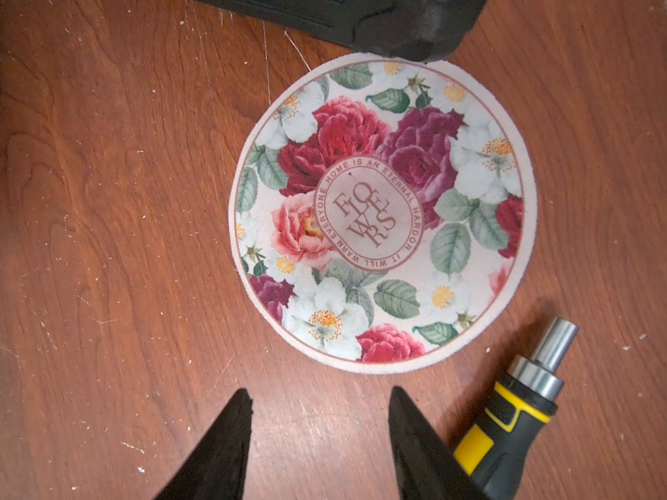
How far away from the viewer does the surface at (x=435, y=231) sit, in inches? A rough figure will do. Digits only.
7
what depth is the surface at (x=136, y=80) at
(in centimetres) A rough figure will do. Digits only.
19
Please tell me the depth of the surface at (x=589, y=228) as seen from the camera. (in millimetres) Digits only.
158
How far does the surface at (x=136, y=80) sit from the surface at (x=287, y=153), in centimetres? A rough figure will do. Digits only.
12
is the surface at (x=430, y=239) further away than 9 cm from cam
yes
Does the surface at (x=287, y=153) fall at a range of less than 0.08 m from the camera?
no
